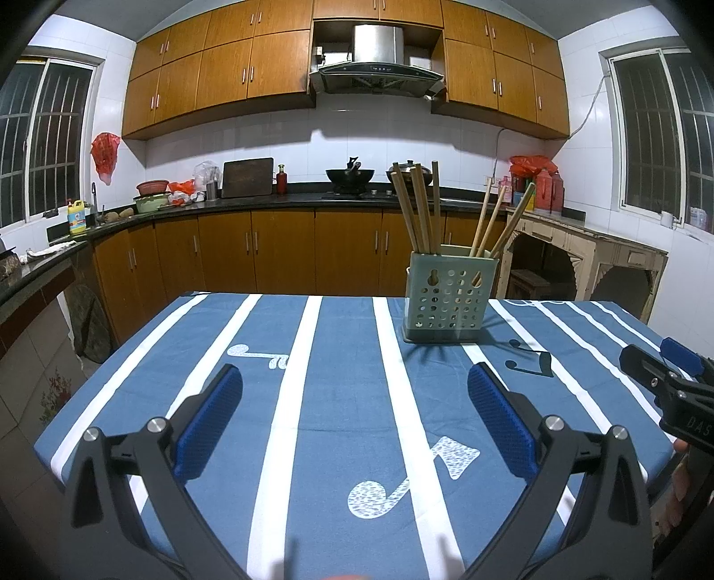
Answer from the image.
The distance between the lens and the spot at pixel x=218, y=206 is 58.4 inches.
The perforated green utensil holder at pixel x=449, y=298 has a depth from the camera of 15.6 inches.
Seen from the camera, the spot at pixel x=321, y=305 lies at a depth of 21.3 inches.
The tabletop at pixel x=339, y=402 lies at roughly 11.8 inches from the camera.
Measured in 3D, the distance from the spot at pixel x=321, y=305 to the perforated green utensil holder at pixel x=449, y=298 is 10.0 inches.
